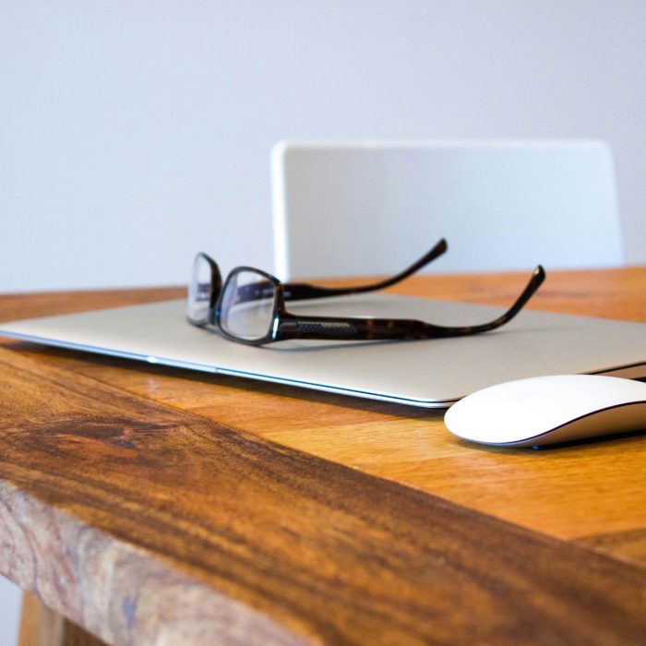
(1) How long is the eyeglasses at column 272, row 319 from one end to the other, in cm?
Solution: About 17.1 cm.
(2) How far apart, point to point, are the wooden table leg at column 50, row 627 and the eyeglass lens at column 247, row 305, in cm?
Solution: Around 19.5 cm.
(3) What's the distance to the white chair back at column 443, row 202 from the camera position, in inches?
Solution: It's roughly 65.5 in from the lens.
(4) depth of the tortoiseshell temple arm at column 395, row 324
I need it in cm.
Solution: 77.8 cm.
